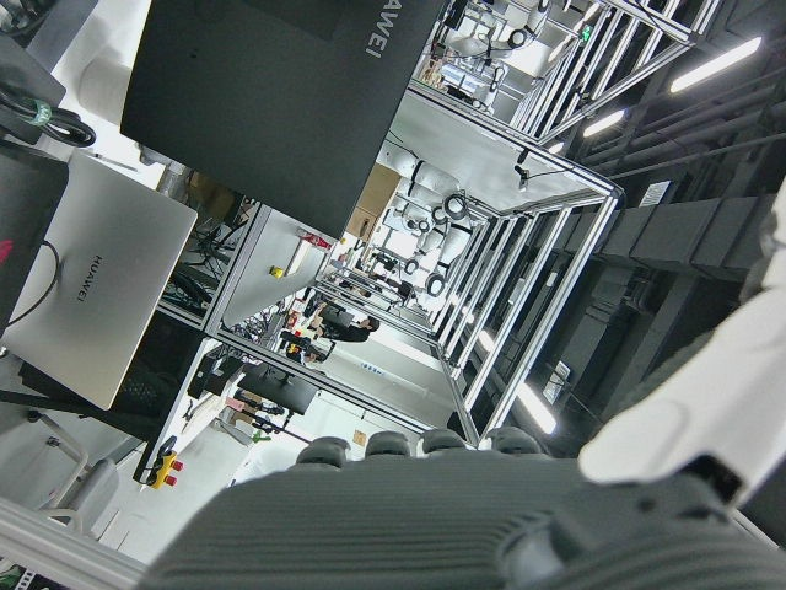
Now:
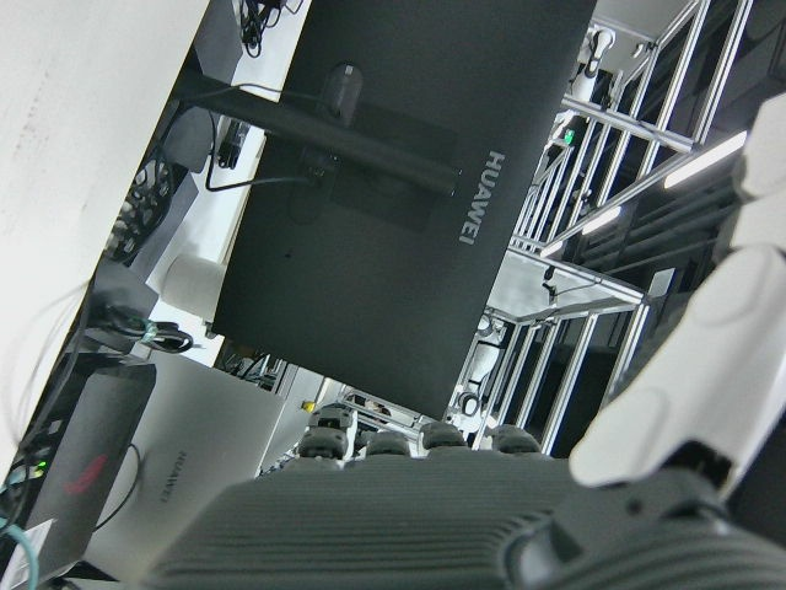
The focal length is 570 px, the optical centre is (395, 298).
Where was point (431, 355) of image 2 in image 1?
[332, 172]
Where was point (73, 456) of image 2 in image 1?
out of view
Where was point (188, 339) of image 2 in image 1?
[91, 135]
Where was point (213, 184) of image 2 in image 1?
out of view
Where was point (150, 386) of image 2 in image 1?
[61, 183]
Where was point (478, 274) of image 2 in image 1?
[383, 90]
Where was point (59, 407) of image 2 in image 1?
out of view
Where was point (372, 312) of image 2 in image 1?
[276, 123]
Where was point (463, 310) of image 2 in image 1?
[366, 127]
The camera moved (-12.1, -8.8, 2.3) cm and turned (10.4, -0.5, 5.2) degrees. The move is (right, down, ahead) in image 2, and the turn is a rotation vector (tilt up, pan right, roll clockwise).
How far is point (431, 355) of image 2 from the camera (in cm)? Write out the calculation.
In image 1: (332, 172)
Lens distortion: small
With the camera's turn undone = (332, 172) rotated by (-10.4, 0.5, -5.2) degrees = (332, 283)
Shift in x = 332 - 431 = -99 px
Pixels from centre = 332 - 395 = -63 px
Depth = (focal length × move right - pixels from centre × move ahead) / shift = (570 × (-12.1) - (-63) × 2.3) / (-99) = (-6897 - (-144.9)) / (-99) = -6752.1 / (-99) = 68.2 cm
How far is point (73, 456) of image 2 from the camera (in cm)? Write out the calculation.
In image 1: out of view, so can't triangulate
Depth by eye ≈ 61.4 cm
